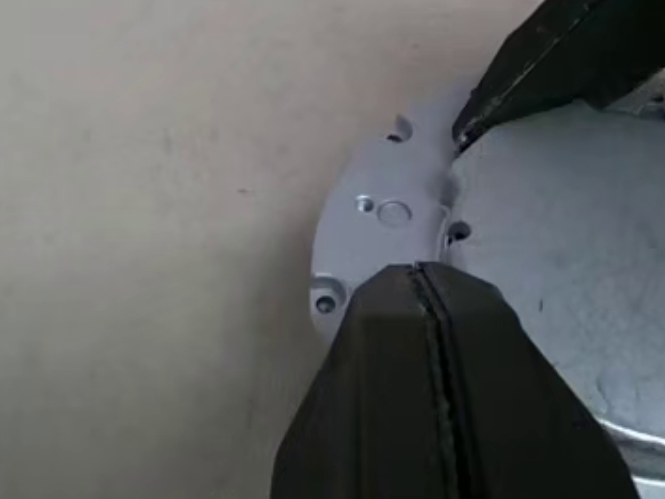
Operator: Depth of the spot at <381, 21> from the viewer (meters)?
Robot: 0.195 m
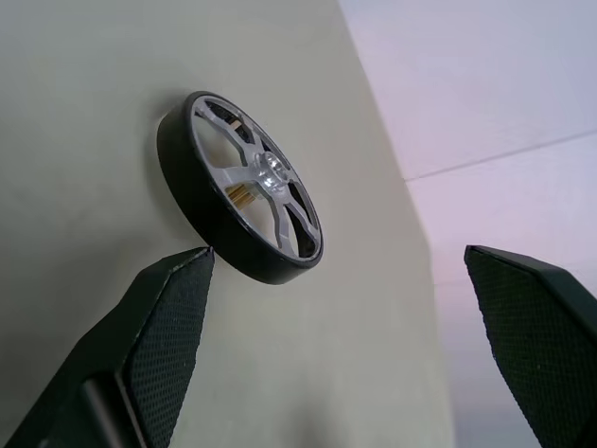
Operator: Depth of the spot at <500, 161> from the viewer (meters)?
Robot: 0.745 m
